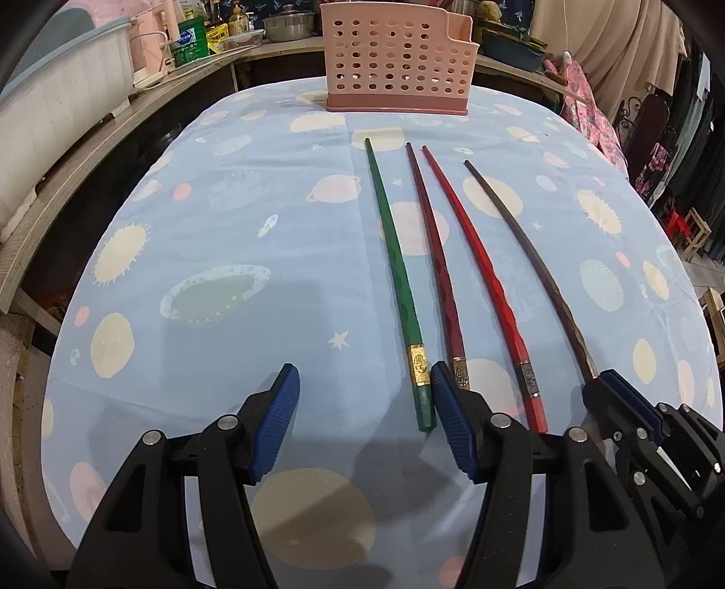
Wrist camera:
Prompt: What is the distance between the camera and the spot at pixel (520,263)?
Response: 6 inches

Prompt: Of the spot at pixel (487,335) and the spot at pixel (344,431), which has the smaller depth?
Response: The spot at pixel (344,431)

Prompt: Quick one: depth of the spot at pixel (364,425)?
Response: 4 inches

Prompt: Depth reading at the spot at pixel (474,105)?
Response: 13 inches

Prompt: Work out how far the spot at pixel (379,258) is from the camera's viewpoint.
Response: 6 inches

